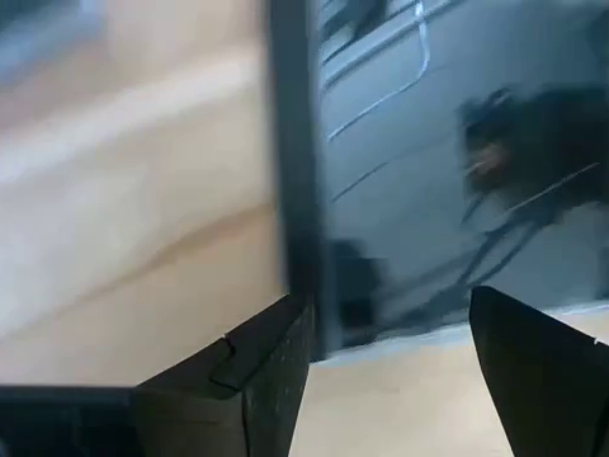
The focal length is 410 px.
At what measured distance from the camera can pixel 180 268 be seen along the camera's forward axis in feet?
0.42

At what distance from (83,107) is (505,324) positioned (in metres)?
0.12

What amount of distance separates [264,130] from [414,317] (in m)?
0.08

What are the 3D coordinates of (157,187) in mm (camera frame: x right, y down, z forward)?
(-43, -12, 125)

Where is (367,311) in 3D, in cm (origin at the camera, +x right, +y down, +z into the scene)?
(2.2, 2.9, 14.3)

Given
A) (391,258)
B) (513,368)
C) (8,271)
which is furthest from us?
(391,258)

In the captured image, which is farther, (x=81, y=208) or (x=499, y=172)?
(x=499, y=172)

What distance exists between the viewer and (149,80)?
0.12 metres

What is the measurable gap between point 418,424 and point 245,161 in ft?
0.38

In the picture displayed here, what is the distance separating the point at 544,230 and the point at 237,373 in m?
0.15

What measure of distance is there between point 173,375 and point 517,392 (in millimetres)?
63

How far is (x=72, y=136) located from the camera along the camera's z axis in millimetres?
119

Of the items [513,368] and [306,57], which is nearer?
[513,368]

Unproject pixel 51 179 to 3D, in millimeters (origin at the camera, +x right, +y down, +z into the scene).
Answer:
(-69, -13, 118)

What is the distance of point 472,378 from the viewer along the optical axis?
156 mm

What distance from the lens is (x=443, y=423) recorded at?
154 mm

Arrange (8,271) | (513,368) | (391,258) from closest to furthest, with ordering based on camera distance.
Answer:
(513,368), (8,271), (391,258)

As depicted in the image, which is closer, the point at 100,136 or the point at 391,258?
the point at 100,136

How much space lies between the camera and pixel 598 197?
0.17 metres

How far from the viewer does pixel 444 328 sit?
15.1 cm

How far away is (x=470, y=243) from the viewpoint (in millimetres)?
151

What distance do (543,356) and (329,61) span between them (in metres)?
0.11

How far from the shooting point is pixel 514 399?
0.08 meters
